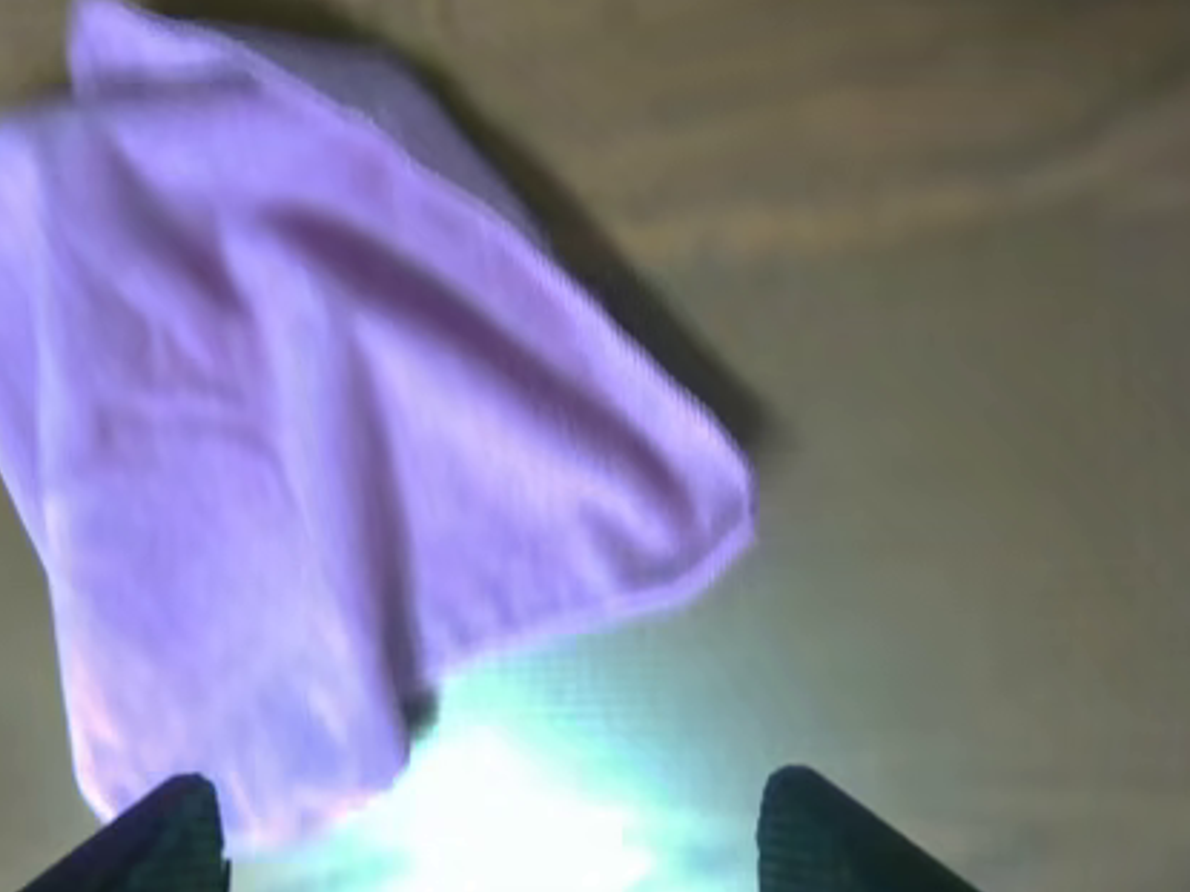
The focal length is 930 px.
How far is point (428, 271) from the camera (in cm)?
28.3
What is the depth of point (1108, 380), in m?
0.250
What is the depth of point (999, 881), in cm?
27.9
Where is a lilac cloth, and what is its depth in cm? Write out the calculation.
Pixel: (365, 474)
Edge pixels: (75, 90), (443, 675)
Span in the image = √((443 − 75)² + (675 − 90)²) = 691 px
True span ≈ 22.7 cm
Depth = focal length × true span ÷ span in the image = 930 × 22.7 ÷ 691 = 30.6 cm
